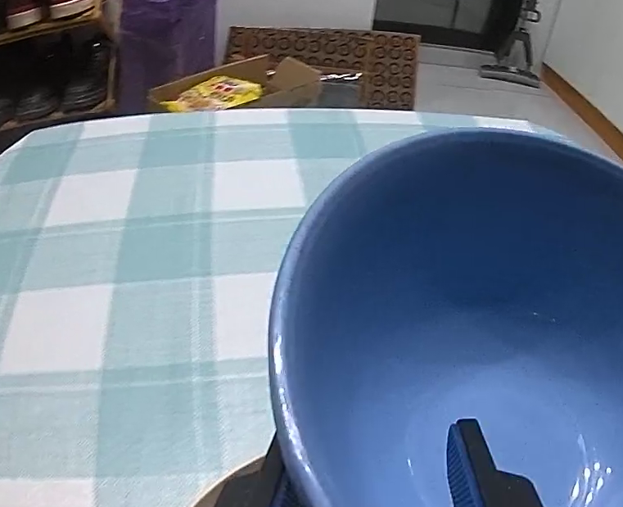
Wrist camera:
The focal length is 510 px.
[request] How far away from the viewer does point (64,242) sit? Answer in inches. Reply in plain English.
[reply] The camera sees point (64,242) at a depth of 14.6 in.
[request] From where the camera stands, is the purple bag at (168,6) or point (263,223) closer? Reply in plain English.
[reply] When the purple bag at (168,6) and point (263,223) are compared by distance to the camera, the closer is point (263,223).
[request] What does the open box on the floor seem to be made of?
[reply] It seems to be made of cardboard.
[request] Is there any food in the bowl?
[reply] No, it looks empty of food.
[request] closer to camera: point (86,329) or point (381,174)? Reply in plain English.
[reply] For point (86,329) versus point (381,174), closer to the camera is point (381,174).
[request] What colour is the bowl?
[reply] The bowl is blue.
